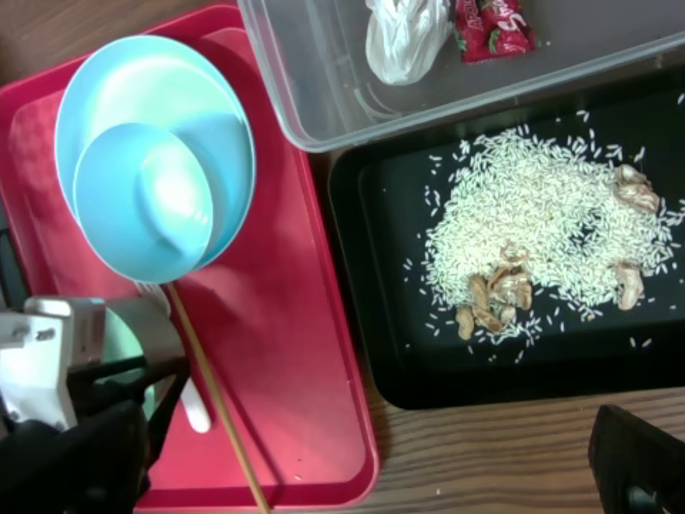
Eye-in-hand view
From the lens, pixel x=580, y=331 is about 31.3 centimetres away.
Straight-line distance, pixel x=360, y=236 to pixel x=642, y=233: 18.9 centimetres.
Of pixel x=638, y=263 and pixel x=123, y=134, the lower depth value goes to pixel x=638, y=263.
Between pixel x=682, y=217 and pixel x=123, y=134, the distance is 39.3 centimetres.
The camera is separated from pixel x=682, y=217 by 28.1 centimetres.
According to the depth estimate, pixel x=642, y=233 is 28.8 centimetres from the camera.
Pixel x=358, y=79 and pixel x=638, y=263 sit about 22.7 centimetres from each other.
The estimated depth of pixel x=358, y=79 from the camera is 32.6 centimetres.
